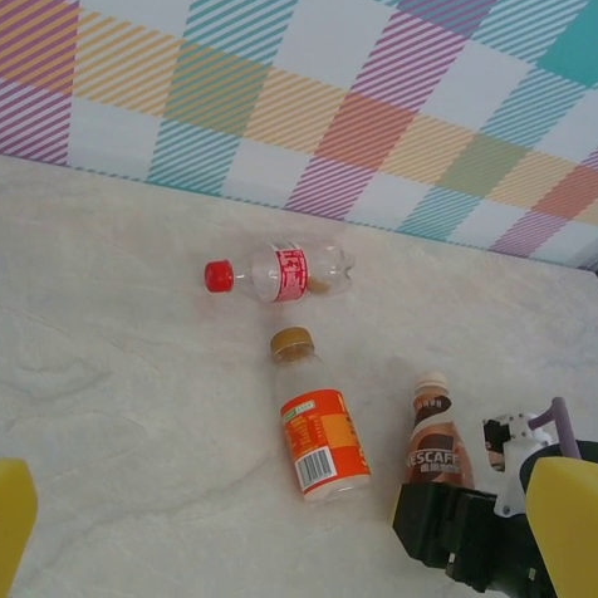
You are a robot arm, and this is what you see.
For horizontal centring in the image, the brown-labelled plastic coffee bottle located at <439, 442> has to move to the left.
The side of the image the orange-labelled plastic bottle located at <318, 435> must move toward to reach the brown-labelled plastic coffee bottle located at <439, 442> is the right.
